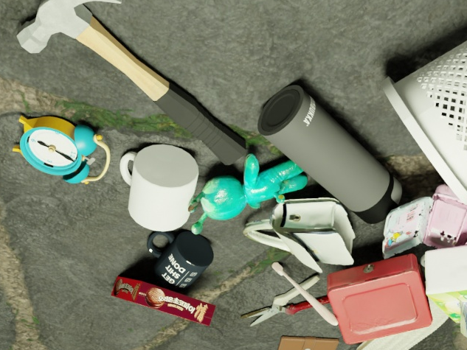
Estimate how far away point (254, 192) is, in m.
0.974
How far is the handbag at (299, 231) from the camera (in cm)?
108.2
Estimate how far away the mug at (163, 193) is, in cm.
98.8
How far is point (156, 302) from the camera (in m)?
1.143
